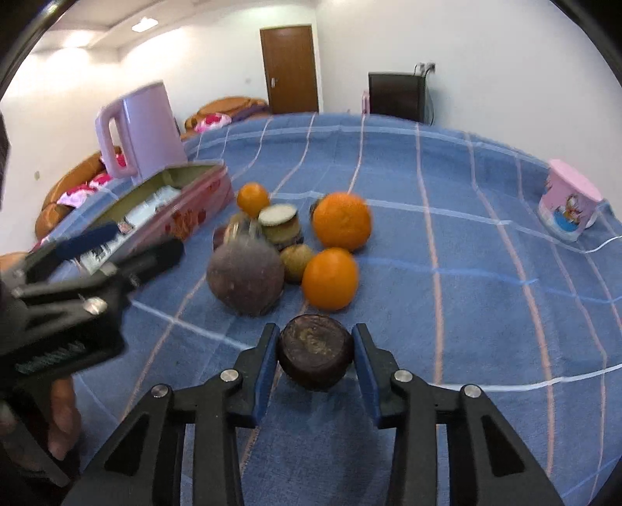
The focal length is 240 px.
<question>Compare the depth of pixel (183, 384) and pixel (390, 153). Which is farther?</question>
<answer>I think pixel (390, 153).</answer>
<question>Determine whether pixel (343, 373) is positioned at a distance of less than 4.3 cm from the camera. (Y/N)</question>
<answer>N</answer>
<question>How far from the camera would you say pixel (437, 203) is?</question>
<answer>I'd say 23.7 cm.</answer>
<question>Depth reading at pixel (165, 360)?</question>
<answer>About 12.7 cm.</answer>
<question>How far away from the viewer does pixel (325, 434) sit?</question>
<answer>Its depth is about 9.7 cm.</answer>
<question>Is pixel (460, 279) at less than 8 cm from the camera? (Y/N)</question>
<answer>N</answer>
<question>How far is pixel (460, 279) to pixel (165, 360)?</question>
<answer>About 21.8 cm apart.</answer>
